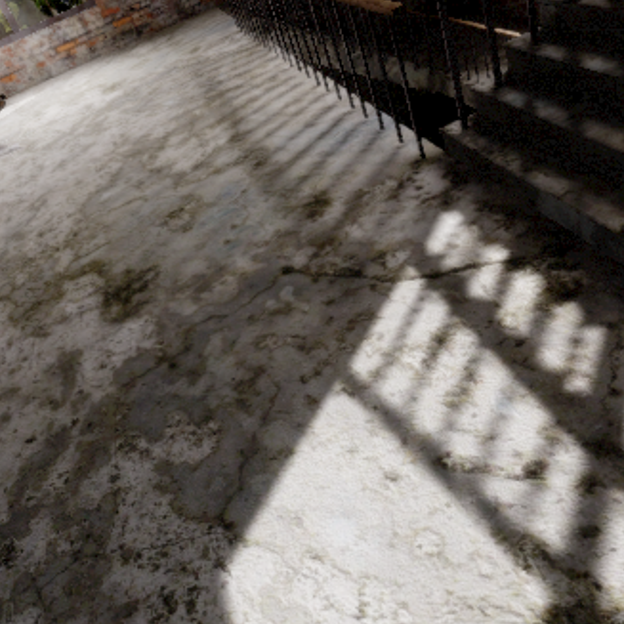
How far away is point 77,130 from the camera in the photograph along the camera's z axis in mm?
6050

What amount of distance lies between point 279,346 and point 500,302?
84 cm

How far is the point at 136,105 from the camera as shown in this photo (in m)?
6.05

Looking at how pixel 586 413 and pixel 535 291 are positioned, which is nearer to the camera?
pixel 586 413

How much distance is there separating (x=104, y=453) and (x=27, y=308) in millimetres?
1474

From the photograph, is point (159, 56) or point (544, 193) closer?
point (544, 193)

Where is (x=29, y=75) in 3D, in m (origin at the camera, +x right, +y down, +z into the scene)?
(-4.49, -3.76, 8.95)

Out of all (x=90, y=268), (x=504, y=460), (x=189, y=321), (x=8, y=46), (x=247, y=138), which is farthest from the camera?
(x=8, y=46)

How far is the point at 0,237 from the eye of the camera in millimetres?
4352

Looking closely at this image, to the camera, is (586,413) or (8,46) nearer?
(586,413)

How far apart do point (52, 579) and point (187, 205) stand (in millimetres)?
2379

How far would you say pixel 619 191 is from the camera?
7.64 ft

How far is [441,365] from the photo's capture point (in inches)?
84.2

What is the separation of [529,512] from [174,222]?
2.61m

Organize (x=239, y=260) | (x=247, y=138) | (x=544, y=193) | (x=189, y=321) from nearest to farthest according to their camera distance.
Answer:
(x=544, y=193)
(x=189, y=321)
(x=239, y=260)
(x=247, y=138)

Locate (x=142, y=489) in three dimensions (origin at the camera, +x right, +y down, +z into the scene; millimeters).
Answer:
(-591, 596, 2097)

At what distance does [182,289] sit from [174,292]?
0.14ft

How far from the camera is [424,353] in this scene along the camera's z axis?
2.20 m

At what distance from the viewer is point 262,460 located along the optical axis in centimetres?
205

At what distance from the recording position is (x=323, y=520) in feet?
5.98

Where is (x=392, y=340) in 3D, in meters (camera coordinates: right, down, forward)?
(0.28, 0.09, 2.30)

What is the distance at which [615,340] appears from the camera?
2014 mm

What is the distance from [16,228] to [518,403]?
3894 millimetres
